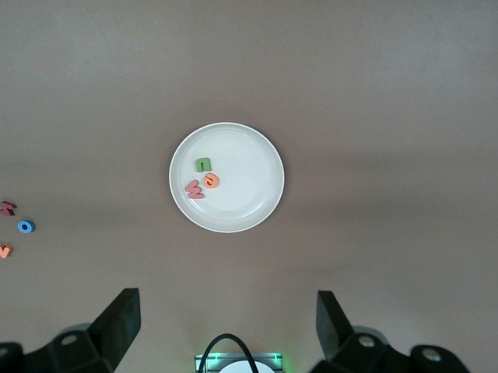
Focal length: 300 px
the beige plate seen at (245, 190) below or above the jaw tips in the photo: above
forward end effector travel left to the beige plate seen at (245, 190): 0.39 m
